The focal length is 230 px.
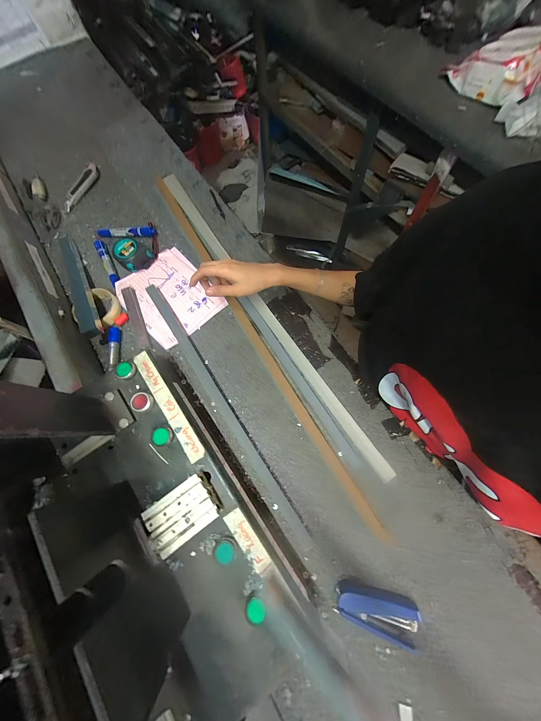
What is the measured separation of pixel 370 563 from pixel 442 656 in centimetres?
13.1

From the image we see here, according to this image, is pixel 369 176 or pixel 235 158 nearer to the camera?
pixel 369 176

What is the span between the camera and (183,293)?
1.631 ft

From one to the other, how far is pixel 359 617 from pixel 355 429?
0.25 metres

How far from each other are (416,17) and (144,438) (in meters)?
1.11

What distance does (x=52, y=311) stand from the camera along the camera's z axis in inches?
16.32

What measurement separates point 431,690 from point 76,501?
0.54 m

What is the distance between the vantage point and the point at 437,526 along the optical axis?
1.187ft

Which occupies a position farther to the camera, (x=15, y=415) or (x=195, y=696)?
(x=195, y=696)

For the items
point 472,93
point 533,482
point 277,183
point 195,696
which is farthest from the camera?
point 277,183

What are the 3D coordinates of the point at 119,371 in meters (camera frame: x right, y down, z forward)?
(-0.232, 0.017, 0.355)

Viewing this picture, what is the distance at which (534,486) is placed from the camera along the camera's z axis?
191 mm

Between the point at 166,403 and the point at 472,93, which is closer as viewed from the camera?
the point at 166,403

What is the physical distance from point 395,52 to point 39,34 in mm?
930

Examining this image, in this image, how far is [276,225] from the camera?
1178 mm

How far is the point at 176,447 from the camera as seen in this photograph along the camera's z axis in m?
0.33

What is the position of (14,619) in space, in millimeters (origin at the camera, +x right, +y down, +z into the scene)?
(-190, 193, 172)

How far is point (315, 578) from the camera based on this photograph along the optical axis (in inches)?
13.73

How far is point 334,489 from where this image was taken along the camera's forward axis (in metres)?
0.39

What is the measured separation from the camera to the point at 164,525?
285 millimetres

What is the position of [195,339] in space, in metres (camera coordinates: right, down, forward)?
(-0.152, -0.043, 0.468)

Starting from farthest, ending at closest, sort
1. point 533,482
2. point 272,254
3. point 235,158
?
point 235,158 > point 272,254 > point 533,482

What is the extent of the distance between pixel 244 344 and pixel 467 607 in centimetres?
52.4
